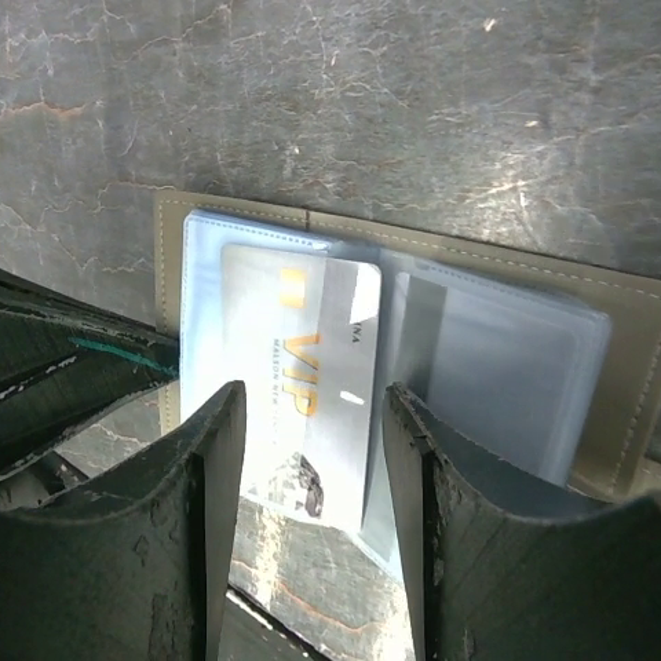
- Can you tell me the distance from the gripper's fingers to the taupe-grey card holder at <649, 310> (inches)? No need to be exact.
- 3 inches
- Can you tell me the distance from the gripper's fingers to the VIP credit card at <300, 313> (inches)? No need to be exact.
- 1 inch
